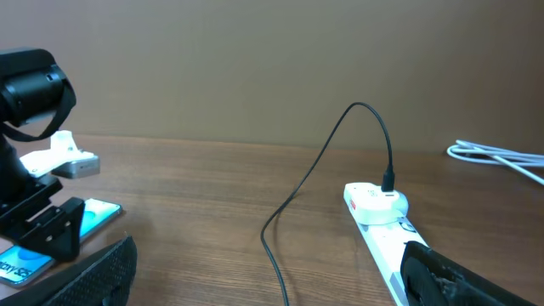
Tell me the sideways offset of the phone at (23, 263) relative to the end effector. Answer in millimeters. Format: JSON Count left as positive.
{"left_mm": 278}
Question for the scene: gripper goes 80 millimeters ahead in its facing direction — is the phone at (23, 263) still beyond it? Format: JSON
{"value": true}
